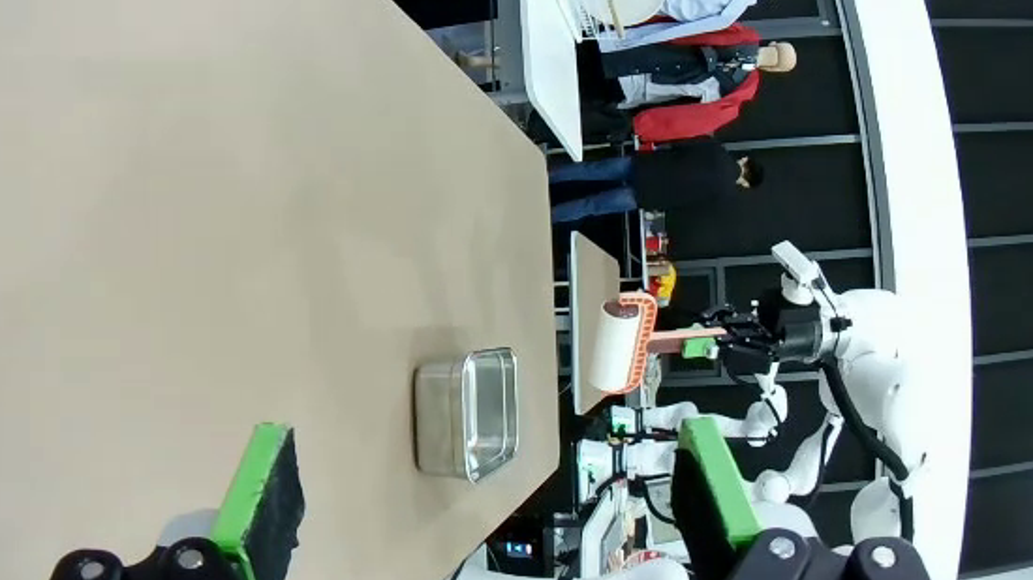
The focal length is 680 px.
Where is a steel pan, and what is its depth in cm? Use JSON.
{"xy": [468, 413], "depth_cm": 60.8}
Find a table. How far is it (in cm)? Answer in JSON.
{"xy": [106, 162], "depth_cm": 30.3}
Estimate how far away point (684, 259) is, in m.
4.737
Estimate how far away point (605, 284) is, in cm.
266.8
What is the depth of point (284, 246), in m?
0.453
